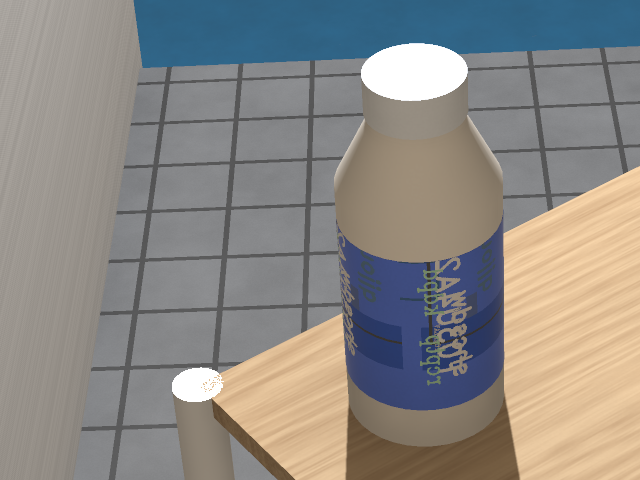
> Which of these two is further from the camera: the point at 309,63, the point at 263,462?
The point at 309,63
> Depth order question: does the point at 138,333 come after the point at 416,177 going away from the camera?
Yep
> From the camera's viewpoint, is the point at 258,474 closer in than the bottle at 421,254?
Nope
> How far is the bottle at 421,254 away from the point at 416,177?
Approximately 0.9 inches
> Quick one: depth of the point at 437,418?
Approximately 23.7 inches
> The point at 138,333 and the point at 157,130: distance?
Approximately 8.3 inches
> Less than 30 inches from the camera: is that where the point at 157,130 is?
Nope
> I need the actual distance from the point at 258,474 to the point at 437,418, not the on-screen one.
Approximately 18.0 inches
